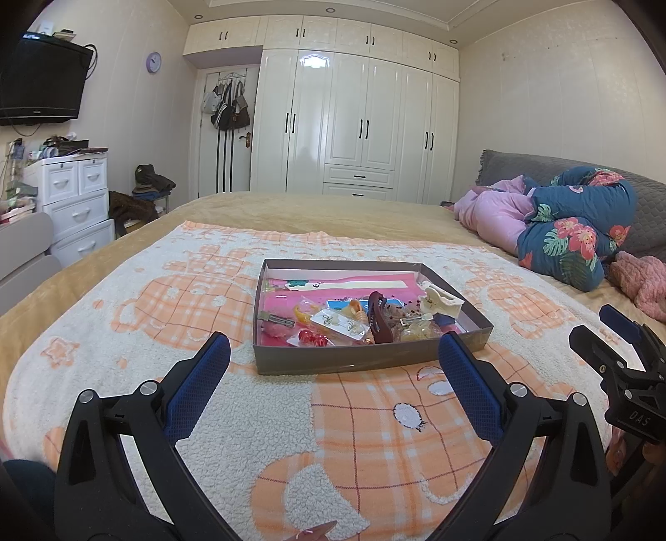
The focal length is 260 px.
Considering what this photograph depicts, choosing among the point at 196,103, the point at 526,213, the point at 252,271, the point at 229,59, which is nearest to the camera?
the point at 252,271

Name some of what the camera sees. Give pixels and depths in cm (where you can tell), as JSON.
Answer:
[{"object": "blanket", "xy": [258, 420], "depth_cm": 18.2}, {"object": "silver slide clip", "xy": [276, 319], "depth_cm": 28.5}, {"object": "long white strip", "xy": [362, 285], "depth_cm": 45.3}, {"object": "flat brown box", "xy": [366, 361], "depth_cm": 25.5}, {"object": "bed", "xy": [316, 212]}]

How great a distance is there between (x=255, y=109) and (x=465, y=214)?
2361 mm

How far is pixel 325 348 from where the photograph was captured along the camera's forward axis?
237 mm

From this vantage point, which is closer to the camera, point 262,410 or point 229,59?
point 262,410

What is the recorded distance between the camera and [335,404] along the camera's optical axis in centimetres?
21.0

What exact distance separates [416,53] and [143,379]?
11.592 ft

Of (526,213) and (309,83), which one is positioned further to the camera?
(309,83)

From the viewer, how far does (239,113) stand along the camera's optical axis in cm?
262.7

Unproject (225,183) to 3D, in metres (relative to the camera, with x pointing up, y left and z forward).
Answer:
(1.065, 1.392, 3.022)

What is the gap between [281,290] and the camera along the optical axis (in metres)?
0.41

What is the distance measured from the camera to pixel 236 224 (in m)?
0.78

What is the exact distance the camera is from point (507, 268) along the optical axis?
61.5 centimetres

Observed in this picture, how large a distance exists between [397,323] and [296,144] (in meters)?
2.63

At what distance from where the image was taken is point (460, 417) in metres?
0.19

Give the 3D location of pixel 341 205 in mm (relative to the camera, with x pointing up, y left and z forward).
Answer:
(321, -45, 1355)

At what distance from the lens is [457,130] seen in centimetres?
257.8

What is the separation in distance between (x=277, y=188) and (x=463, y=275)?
2.46m
